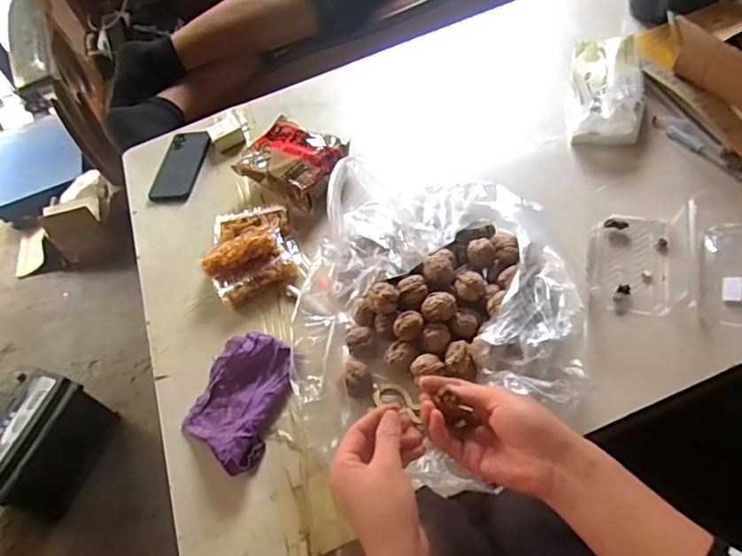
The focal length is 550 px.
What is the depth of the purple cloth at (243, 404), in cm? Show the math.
Opposite edges: (282, 340), (219, 463)
True span across the view: about 16.9 cm
Apparent span = sqrt((282 - 219)^2 + (463 - 340)^2) = 138 px
Distance from the camera = focal length * true span / apparent span = 550 * 16.9 / 138 = 67.4 cm
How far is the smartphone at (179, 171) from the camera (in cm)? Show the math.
Opposite edges: (195, 131), (165, 202)
True span across the view: about 13.4 cm
Apparent span = sqrt((195 - 165)^2 + (202 - 131)^2) = 77 px
Distance from the camera = focal length * true span / apparent span = 550 * 13.4 / 77 = 95.7 cm
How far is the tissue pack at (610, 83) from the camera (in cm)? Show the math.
Opposite edges: (605, 39), (605, 145)
True span across the view: about 16.2 cm
Apparent span = 145 - 39 = 106 px
Distance from the camera = focal length * true span / apparent span = 550 * 16.2 / 106 = 84.1 cm
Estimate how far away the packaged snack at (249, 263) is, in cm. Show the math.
Opposite edges: (200, 260), (310, 261)
True span across the view: about 15.9 cm
Apparent span = sqrt((310 - 200)^2 + (261 - 260)^2) = 110 px
Distance from the camera = focal length * true span / apparent span = 550 * 15.9 / 110 = 79.5 cm
